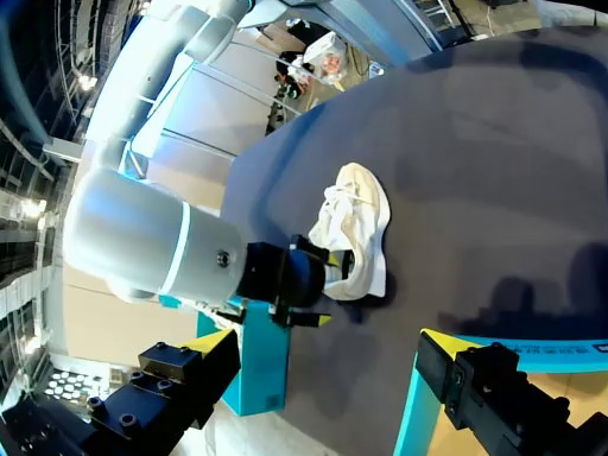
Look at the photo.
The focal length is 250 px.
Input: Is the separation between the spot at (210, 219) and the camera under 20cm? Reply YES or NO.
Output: NO
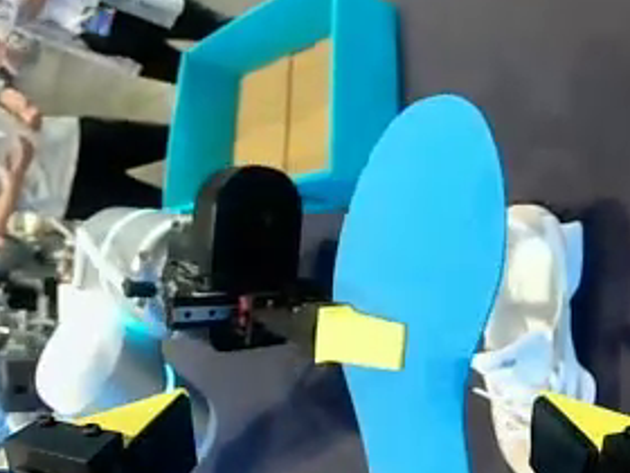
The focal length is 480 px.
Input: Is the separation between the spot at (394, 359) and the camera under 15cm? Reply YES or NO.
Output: NO
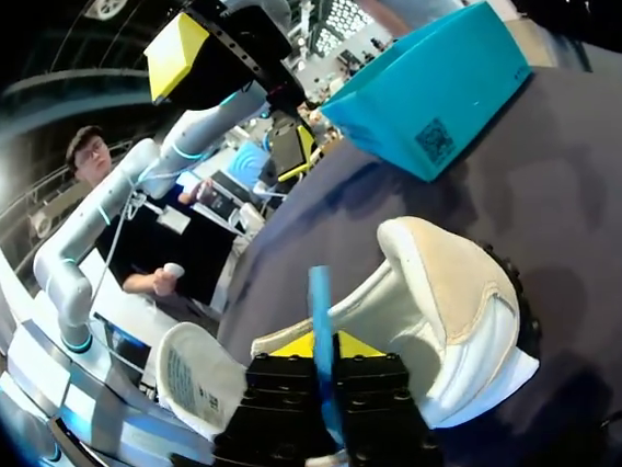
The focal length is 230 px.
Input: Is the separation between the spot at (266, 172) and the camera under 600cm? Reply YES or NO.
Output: YES
